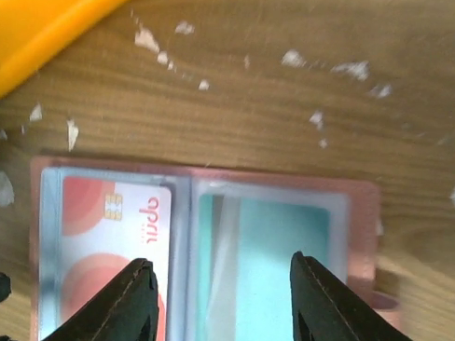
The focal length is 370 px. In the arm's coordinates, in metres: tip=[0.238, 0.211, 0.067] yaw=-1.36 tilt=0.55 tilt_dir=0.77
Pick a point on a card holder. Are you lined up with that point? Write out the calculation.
Card holder: pixel (238, 224)
Going straight down, the gripper lands at: (261, 238)
Error right in the image ≈ -0.009 m
Error up in the image ≈ 0.005 m
Image right, in the arm's axes = (cos(yaw), sin(yaw)) = (cos(-1.36), sin(-1.36)) = (0.209, -0.978)
Image up, in the arm's axes = (-sin(yaw), cos(yaw)) = (0.978, 0.209)
Move = error right * image right + error up * image up = -0.009 * (0.209, -0.978) + 0.005 * (0.978, 0.209) = (0.003, 0.010) m
New position = tip + move = (0.238, 0.211) + (0.003, 0.010) = (0.241, 0.221) m
Distance to move = sqrt(0.003^2 + 0.010^2) = 0.010 m
Lined up (within 0.02 m)? 0.010 < 0.02, so yes
